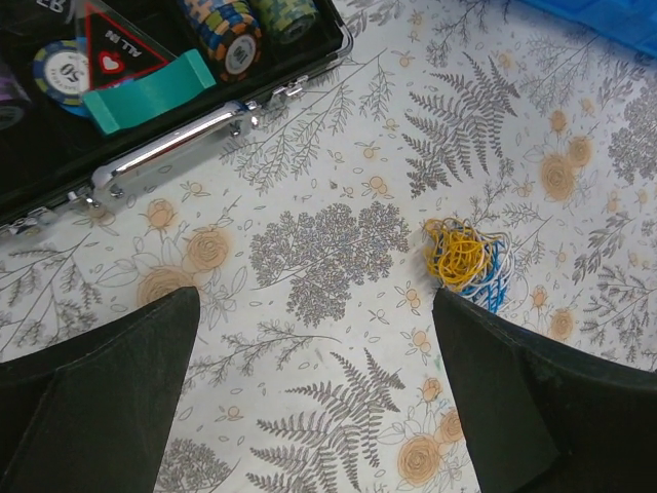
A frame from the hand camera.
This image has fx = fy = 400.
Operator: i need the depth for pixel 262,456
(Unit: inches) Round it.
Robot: 11 inches.
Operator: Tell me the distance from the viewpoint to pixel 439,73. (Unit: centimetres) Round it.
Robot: 35 centimetres, roughly.
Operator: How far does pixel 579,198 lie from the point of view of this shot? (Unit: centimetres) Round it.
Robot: Around 39 centimetres.
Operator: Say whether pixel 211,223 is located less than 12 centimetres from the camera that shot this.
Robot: no
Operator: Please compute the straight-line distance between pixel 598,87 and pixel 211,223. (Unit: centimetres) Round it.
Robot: ~41 centimetres
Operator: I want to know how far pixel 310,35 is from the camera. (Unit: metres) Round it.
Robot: Roughly 0.28 metres from the viewpoint.
